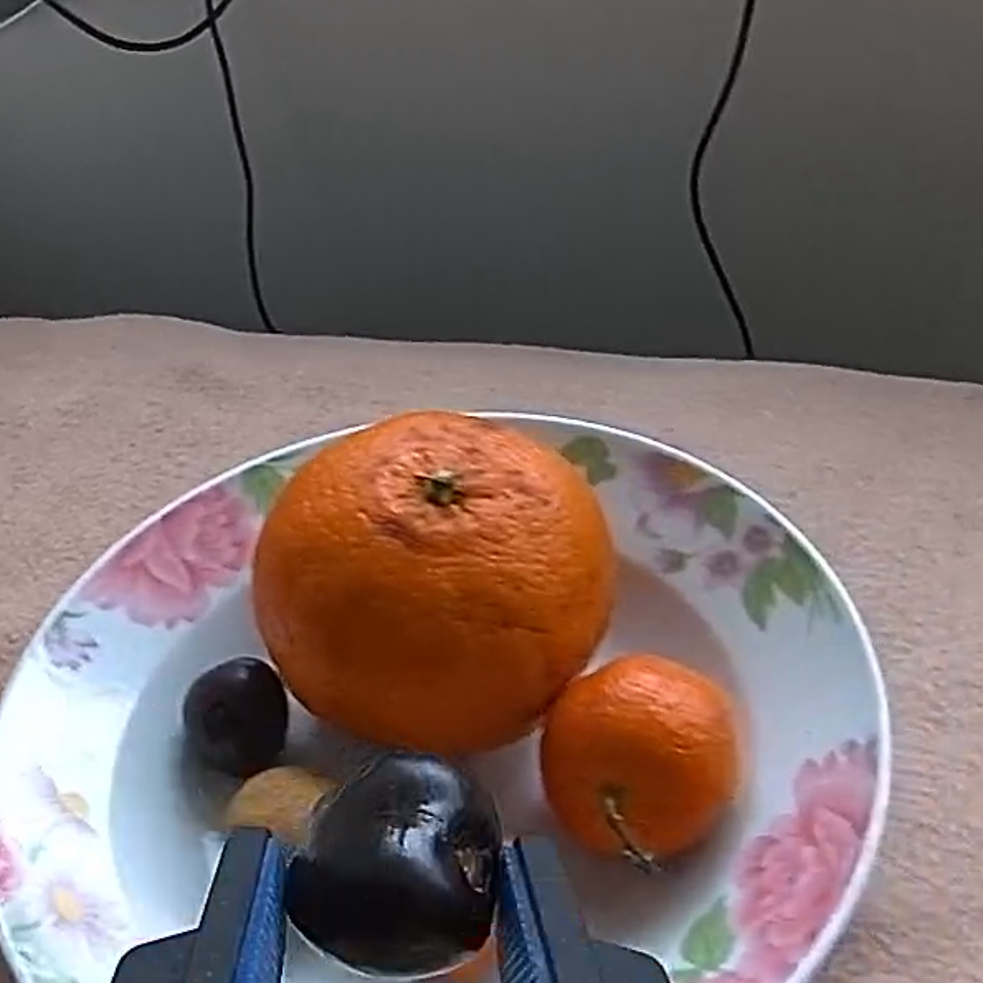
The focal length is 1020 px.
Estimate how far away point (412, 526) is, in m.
0.181
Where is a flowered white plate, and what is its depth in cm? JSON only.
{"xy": [101, 841], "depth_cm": 19.4}
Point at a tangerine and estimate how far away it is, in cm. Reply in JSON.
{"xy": [432, 565], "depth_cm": 17.8}
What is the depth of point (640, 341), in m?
0.445
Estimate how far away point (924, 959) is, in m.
0.162
